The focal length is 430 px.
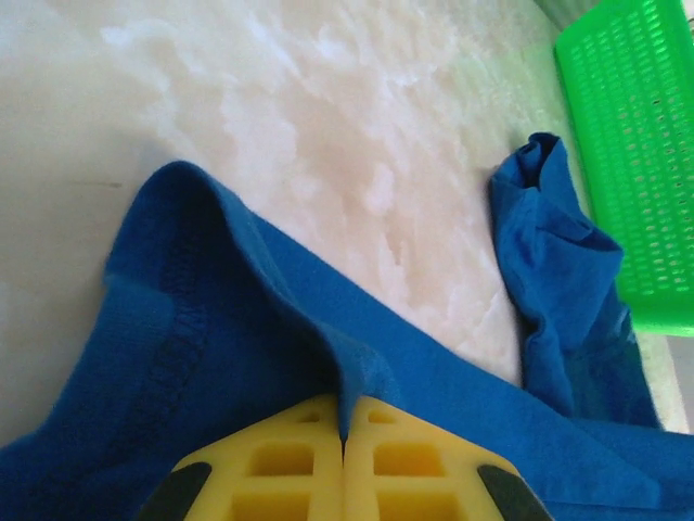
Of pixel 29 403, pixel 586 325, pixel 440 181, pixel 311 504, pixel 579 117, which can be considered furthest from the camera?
pixel 579 117

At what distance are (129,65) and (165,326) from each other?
0.065 m

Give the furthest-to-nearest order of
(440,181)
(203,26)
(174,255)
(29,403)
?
(440,181) > (203,26) > (174,255) > (29,403)

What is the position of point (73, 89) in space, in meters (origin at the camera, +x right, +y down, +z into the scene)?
(-0.059, -0.039, 0.093)

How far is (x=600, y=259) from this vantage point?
0.263m

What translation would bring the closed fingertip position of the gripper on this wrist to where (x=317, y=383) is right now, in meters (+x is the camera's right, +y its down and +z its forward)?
(-0.006, -0.006, 0.008)

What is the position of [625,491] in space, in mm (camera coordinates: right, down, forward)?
(126, 100, 187)

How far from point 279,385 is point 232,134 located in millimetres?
71

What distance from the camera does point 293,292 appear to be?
0.118m

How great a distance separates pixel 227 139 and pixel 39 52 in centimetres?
4.5

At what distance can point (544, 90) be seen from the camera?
374 mm

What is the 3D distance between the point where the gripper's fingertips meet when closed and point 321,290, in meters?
0.043

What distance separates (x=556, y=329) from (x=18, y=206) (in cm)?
26.1

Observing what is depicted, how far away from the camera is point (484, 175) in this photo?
0.799 feet

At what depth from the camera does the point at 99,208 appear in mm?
93

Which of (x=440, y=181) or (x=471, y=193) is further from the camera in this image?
(x=471, y=193)

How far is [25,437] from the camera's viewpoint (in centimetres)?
7.4

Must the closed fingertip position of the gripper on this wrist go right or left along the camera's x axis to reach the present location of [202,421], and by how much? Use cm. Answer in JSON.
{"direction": "left", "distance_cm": 3.1}

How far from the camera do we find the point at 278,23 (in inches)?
5.71

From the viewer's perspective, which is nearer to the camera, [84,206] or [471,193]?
[84,206]

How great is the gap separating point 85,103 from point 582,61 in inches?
17.57

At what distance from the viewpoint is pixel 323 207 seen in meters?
0.143

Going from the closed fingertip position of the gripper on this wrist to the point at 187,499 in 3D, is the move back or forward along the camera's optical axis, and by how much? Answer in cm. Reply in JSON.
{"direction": "back", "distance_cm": 3.8}

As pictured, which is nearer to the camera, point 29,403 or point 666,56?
point 29,403

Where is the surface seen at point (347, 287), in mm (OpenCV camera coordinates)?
(2, 7, 135)

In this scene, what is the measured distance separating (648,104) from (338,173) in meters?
0.344

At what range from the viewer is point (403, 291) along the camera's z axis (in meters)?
0.167
